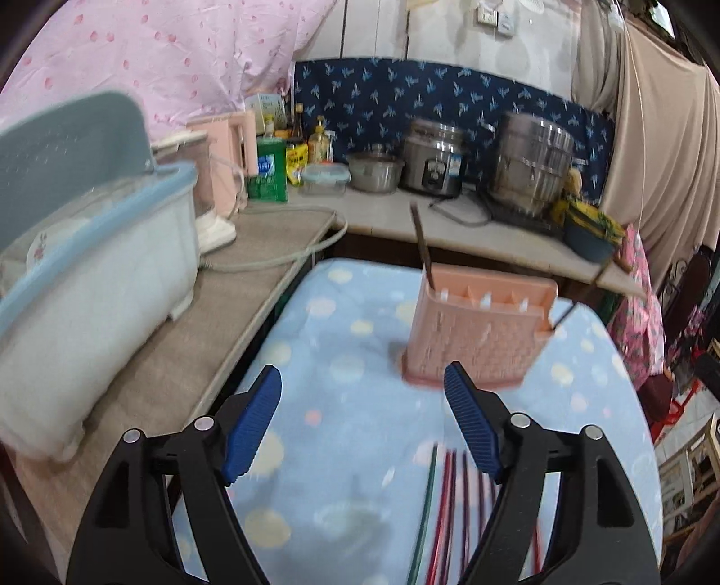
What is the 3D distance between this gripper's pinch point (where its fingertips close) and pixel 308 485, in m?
0.201

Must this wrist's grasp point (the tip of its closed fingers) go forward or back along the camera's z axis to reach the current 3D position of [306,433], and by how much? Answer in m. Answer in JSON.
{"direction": "forward", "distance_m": 0.151}

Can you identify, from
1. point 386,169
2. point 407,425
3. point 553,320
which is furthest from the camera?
point 386,169

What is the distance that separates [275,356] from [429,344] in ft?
0.690

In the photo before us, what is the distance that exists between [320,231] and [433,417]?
406mm

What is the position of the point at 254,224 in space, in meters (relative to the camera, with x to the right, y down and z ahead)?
(-0.231, -0.147, 0.559)

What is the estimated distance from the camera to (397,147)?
1058mm

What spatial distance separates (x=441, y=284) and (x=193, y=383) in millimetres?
303

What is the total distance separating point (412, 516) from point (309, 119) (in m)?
1.319

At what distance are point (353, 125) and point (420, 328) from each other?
1.066m

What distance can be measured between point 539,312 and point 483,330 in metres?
0.068

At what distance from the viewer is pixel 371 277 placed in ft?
1.768

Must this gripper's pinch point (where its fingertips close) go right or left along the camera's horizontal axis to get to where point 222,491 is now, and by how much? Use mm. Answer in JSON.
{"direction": "left", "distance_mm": 33}

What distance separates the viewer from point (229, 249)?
0.465m

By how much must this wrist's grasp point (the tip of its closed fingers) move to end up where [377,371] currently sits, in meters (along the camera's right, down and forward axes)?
(0.022, 0.073, 0.231)

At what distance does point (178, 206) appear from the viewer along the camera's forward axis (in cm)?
24.4

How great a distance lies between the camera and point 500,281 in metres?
0.310

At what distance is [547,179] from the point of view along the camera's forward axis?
65.6 centimetres

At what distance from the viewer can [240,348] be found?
0.301 m

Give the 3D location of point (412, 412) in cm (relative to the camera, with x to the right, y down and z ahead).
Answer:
(6.3, 14.7, 31.2)

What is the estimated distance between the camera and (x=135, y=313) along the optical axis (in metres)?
0.218

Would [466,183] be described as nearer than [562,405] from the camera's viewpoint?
No

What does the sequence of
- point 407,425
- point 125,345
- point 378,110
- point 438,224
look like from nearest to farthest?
point 125,345 → point 407,425 → point 438,224 → point 378,110

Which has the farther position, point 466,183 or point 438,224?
point 466,183

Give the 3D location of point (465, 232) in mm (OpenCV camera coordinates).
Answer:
(275, -156, 682)

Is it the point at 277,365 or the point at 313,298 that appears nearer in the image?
the point at 277,365

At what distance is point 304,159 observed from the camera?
896 millimetres
